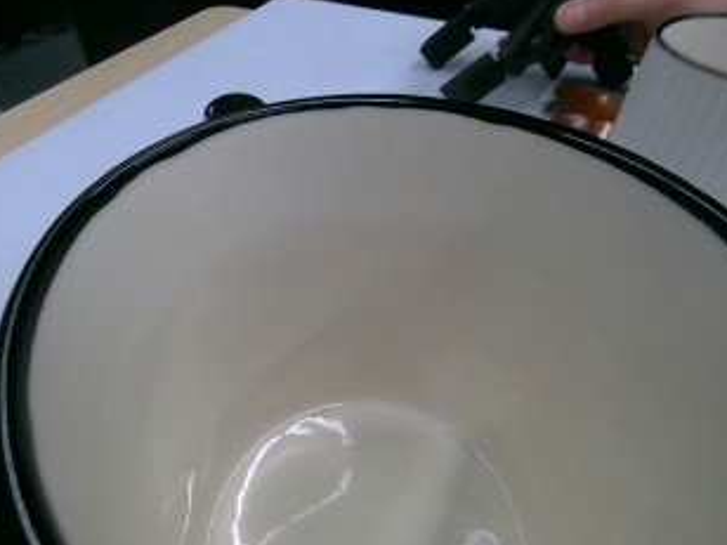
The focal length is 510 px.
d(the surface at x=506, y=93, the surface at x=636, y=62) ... 9.5 cm.
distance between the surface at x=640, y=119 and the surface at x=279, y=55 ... 29.9 cm.
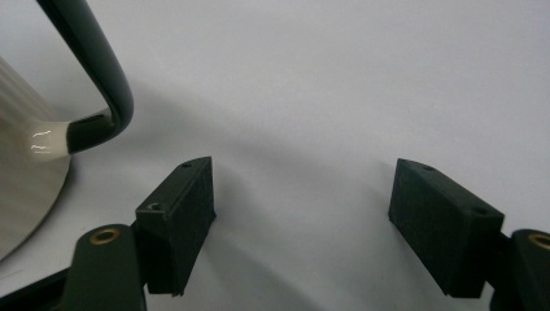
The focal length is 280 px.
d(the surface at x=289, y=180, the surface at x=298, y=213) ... 1.3 cm.
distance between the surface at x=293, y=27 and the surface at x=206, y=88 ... 6.3 cm.
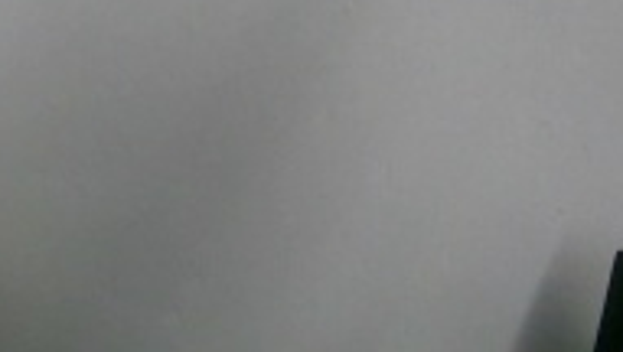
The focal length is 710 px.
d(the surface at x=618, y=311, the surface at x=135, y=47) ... 7.5 cm.
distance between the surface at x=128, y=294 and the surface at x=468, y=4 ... 7.0 cm.
